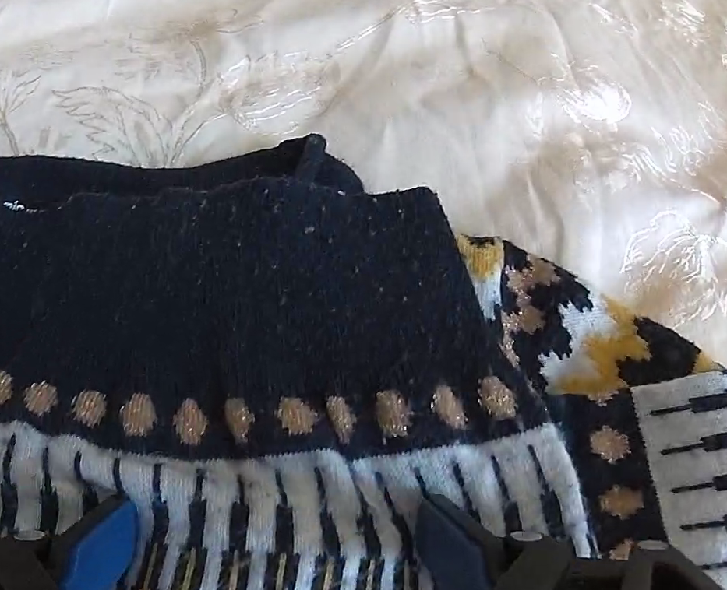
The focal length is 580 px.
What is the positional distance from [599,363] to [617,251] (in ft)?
0.171

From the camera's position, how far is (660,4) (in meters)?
0.412

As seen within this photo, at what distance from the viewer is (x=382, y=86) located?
249 millimetres

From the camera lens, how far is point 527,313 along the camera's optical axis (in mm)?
189

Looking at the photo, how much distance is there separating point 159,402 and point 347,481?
0.057m

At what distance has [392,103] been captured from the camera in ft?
0.792

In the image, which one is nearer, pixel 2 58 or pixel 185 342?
pixel 185 342

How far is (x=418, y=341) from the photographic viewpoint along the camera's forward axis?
0.168 meters

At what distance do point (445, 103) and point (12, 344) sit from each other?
7.66 inches

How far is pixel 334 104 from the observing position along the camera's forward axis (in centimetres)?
24.2

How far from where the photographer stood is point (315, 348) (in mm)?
164

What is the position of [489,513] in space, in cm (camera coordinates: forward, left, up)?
(14.5, -3.5, -5.7)

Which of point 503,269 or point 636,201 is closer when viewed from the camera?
point 503,269

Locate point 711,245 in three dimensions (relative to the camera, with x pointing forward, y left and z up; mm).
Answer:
(221, -152, 26)

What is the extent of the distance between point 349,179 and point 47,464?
0.136 m

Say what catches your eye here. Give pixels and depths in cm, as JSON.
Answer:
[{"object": "collar", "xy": [132, 177], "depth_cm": 21.0}]

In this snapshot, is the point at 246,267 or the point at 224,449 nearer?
the point at 224,449

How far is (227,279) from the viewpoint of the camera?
170mm
